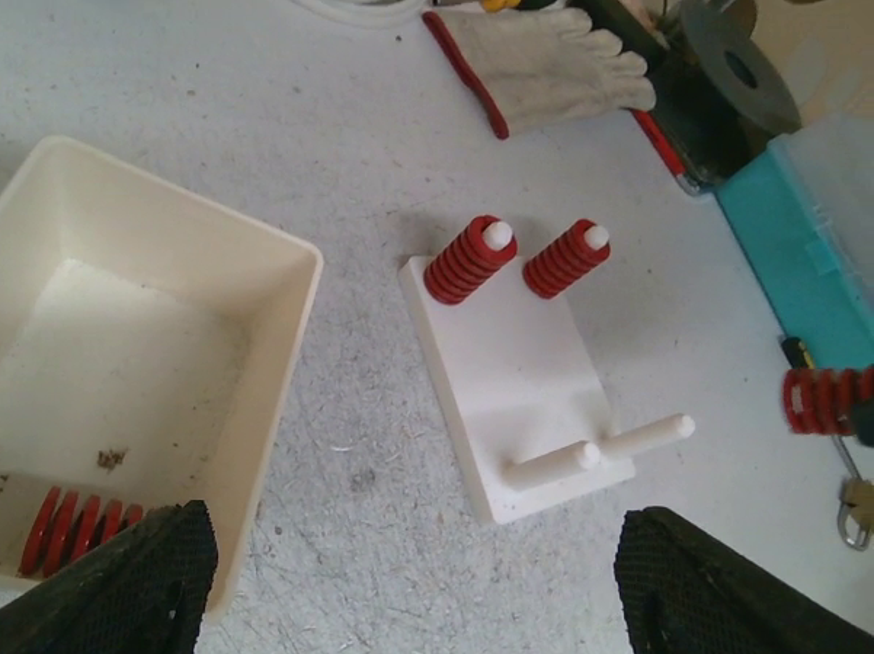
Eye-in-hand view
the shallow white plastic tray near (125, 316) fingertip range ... 0.211 meters
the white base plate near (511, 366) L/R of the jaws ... Right
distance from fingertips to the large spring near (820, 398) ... 0.196 meters
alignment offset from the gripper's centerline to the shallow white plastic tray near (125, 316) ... Left by 0.134 meters / down by 0.028 meters
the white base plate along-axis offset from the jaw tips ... 0.230 meters
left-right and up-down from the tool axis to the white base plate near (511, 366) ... Right by 0.053 meters / down by 0.089 meters
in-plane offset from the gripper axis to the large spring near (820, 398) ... Right by 0.153 meters / down by 0.042 meters
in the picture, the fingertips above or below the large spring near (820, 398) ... Below
